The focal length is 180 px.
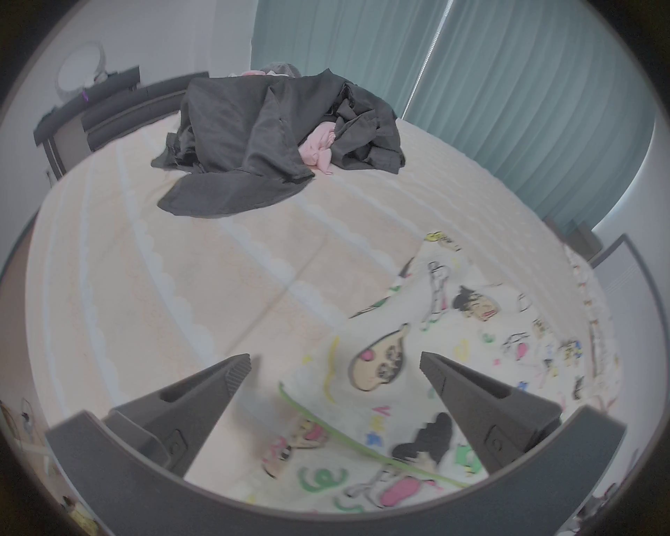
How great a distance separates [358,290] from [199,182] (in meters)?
0.196

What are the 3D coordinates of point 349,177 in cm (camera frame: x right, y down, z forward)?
(2.3, -13.5, 25.1)

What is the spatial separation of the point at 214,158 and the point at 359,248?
191mm

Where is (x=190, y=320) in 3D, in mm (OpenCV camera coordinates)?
(-100, 36, 103)

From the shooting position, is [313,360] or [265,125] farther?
[265,125]

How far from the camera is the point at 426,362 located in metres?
0.084

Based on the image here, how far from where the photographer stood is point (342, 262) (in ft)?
0.532

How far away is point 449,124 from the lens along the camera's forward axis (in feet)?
2.782

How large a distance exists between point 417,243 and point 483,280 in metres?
0.108

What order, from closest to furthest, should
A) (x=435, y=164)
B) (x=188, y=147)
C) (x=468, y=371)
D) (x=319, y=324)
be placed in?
(x=468, y=371)
(x=319, y=324)
(x=188, y=147)
(x=435, y=164)

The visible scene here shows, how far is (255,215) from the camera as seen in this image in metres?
0.170

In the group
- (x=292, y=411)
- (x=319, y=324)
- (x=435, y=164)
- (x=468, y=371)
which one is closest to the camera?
(x=468, y=371)

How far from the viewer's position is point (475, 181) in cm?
46.1

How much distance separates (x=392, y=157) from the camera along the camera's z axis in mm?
293

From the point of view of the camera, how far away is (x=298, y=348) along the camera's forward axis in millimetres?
114

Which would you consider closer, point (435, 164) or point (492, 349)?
point (492, 349)

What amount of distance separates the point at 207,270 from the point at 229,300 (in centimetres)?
3.4

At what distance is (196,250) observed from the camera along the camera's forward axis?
0.133m

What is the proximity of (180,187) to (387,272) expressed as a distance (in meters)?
0.243

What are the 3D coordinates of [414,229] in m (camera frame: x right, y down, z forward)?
(0.101, -0.049, 0.213)

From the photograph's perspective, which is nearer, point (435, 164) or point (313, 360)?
point (313, 360)

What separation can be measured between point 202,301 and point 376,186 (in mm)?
256

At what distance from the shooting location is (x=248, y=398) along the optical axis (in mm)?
89
